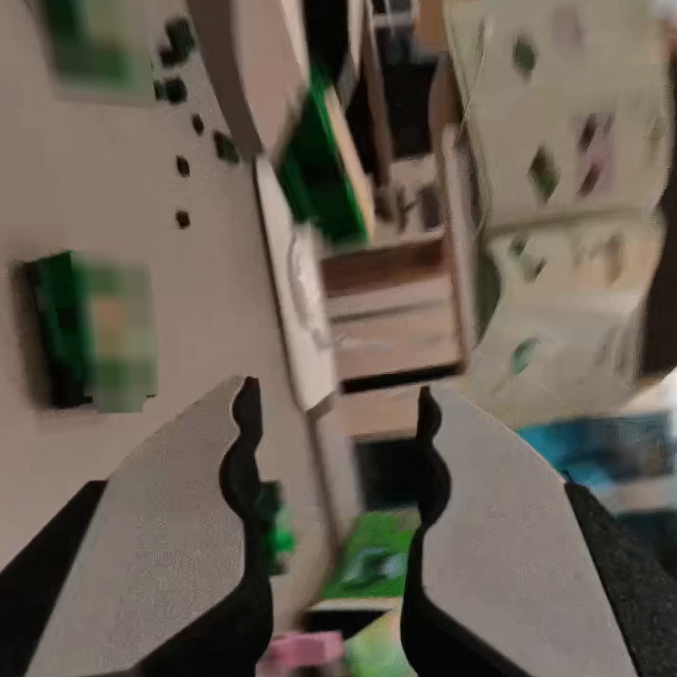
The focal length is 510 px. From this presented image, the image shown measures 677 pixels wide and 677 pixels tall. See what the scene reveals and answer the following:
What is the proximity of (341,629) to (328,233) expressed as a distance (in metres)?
0.332

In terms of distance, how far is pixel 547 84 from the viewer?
1.482ft

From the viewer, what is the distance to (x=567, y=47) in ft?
1.501

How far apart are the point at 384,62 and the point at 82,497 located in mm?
2972

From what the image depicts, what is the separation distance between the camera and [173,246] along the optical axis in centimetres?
27.7

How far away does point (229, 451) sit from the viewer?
0.315ft

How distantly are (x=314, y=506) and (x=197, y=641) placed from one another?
1.281 feet

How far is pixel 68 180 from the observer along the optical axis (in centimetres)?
20.3

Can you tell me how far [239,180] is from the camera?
0.406 meters

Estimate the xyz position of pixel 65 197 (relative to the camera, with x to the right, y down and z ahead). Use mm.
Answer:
(-100, -49, 198)

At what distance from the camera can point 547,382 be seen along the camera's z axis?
496mm

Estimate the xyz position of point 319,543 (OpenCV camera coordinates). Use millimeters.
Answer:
(-18, 184, 430)

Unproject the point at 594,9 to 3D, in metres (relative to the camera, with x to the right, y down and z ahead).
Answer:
(0.205, -0.256, 0.465)

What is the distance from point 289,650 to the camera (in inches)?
10.74

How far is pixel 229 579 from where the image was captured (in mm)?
68
